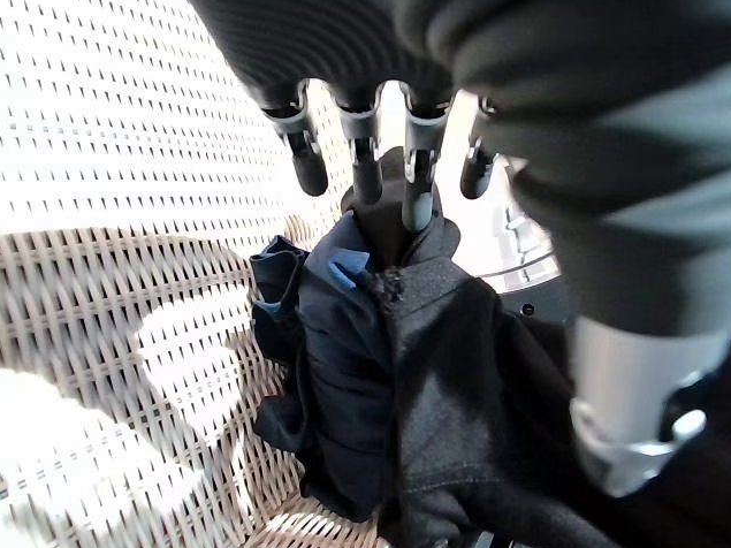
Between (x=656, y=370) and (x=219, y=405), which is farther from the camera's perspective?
(x=219, y=405)

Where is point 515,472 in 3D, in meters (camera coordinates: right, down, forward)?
(0.055, 0.073, 0.127)

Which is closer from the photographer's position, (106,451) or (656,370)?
(656,370)

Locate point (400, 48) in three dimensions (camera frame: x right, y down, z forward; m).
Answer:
(0.007, -0.045, 0.075)

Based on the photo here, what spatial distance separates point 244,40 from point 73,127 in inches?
7.38

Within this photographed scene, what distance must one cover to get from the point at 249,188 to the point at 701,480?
309mm

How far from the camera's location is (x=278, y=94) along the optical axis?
0.299 ft

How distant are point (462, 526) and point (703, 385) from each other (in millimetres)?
100

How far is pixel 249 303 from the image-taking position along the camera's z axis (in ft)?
0.886

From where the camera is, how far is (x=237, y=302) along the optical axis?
26.4 cm

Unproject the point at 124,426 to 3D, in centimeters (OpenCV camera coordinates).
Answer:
(-12.4, 7.9, 18.5)

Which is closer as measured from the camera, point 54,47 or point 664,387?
point 664,387

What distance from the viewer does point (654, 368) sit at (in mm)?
73

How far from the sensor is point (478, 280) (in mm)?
154

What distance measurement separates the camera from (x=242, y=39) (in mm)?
75

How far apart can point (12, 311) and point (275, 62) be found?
6.54 inches

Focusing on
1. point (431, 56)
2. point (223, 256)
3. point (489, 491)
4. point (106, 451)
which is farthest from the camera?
point (223, 256)

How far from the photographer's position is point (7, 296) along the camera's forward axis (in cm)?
15.8

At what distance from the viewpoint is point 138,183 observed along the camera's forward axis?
22.7 centimetres

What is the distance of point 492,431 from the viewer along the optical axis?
133 mm

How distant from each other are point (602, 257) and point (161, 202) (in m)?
0.247

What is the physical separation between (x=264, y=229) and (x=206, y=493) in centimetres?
19.0

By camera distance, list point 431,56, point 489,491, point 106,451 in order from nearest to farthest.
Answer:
1. point 431,56
2. point 489,491
3. point 106,451
